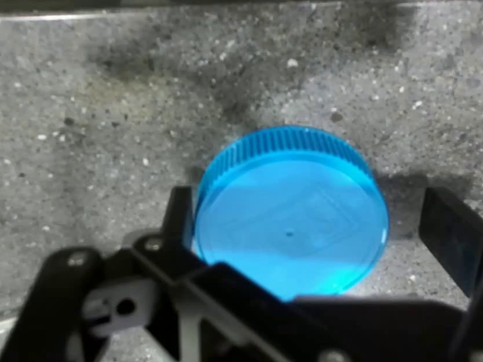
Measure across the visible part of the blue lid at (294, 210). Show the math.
Actual size ≈ 7.0 cm
Edges: (207, 167), (382, 254)
Size in pixels = √((382 − 207)² + (254 − 167)²) = 195 px
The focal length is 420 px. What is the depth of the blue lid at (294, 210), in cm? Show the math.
Depth = focal length × actual size ÷ size in pixels = 420 × 7.0 ÷ 195 = 15.1 cm
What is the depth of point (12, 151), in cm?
16.4
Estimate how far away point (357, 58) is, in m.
0.147
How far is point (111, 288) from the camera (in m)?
0.110
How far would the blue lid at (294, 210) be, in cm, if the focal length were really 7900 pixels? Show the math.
Depth = focal length × actual size ÷ size in pixels = 7900 × 7.0 ÷ 195 = 283.6 cm
